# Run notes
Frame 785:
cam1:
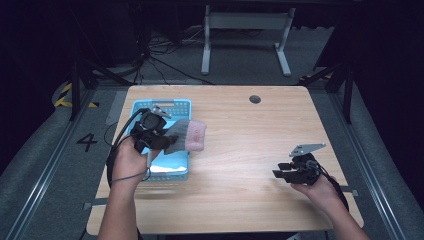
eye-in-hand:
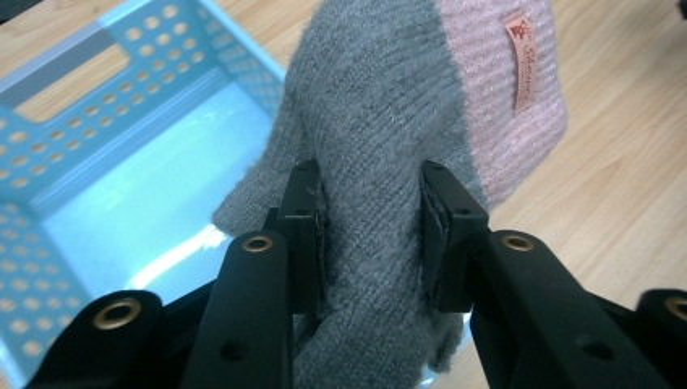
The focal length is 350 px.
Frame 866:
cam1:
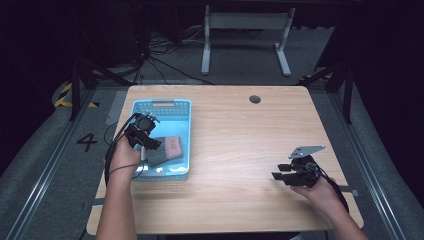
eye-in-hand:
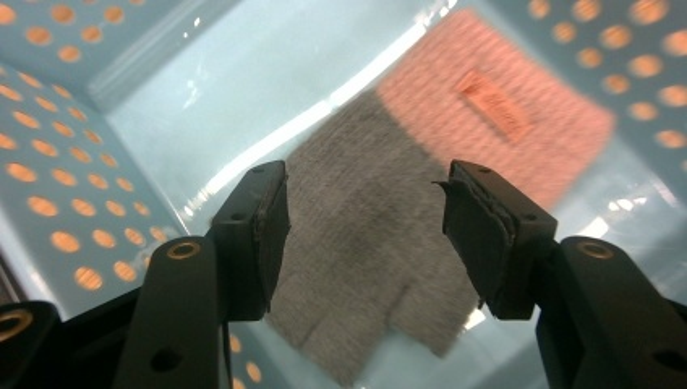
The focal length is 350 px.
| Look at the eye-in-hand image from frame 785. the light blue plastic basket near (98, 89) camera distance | 25.5 centimetres |
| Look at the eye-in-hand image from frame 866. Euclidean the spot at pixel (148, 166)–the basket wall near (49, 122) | 4.6 centimetres |
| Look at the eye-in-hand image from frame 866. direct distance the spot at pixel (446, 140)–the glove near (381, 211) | 4.8 centimetres |
